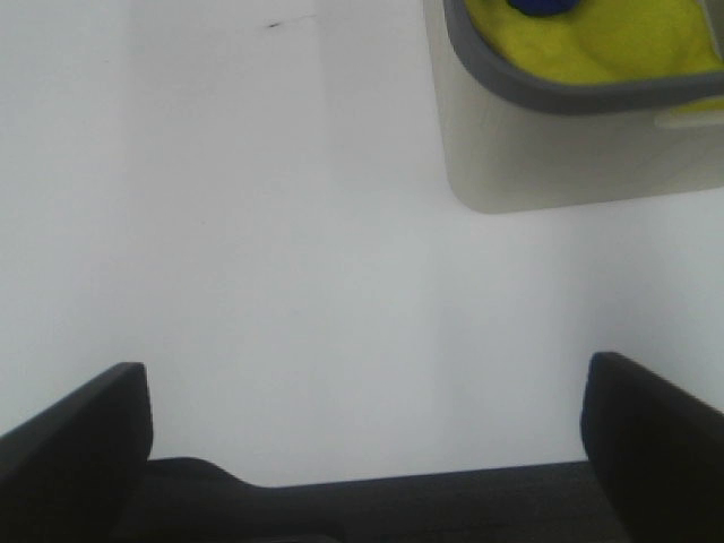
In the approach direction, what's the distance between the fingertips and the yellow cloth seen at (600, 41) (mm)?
Still 301 millimetres.
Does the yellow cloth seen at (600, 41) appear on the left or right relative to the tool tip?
Easy: right.
